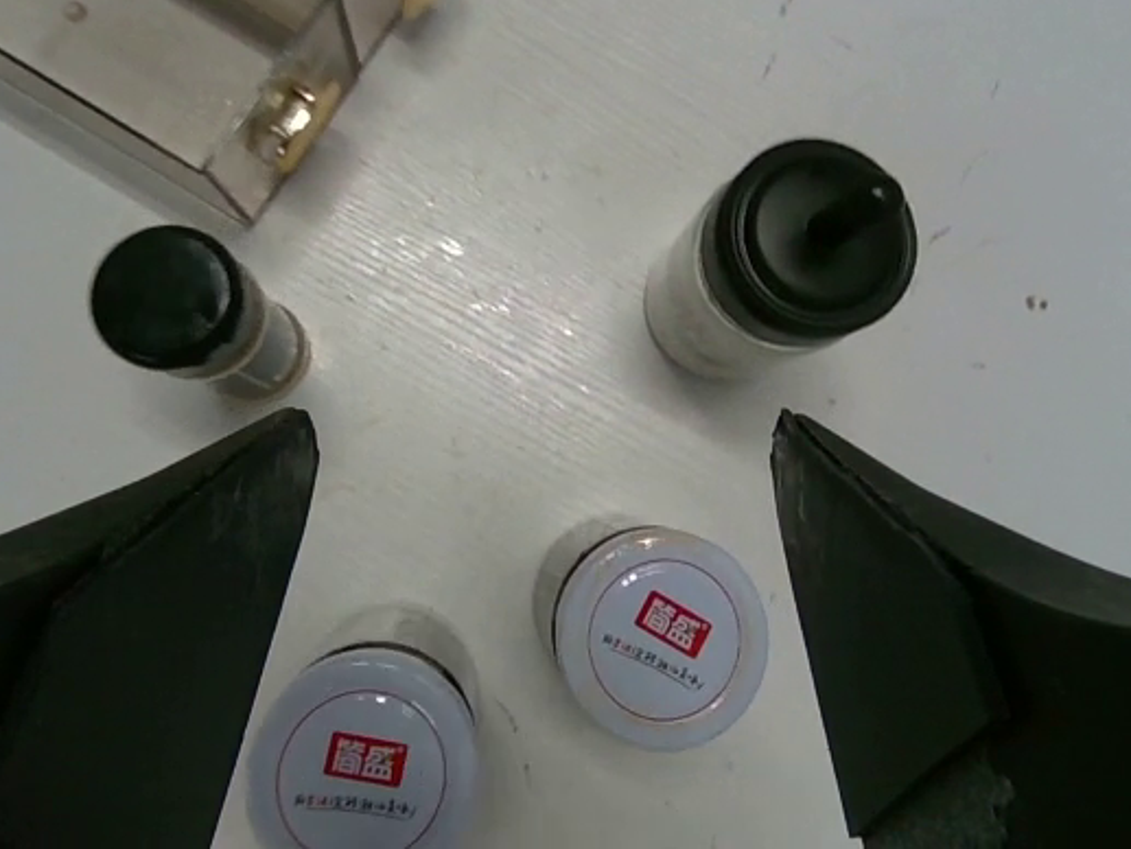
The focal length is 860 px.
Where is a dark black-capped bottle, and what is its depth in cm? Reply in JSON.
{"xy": [799, 252], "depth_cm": 25.0}
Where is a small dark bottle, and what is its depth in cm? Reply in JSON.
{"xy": [180, 311], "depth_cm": 23.1}
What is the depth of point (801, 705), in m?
0.336
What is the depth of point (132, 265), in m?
0.232
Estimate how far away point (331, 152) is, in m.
0.352
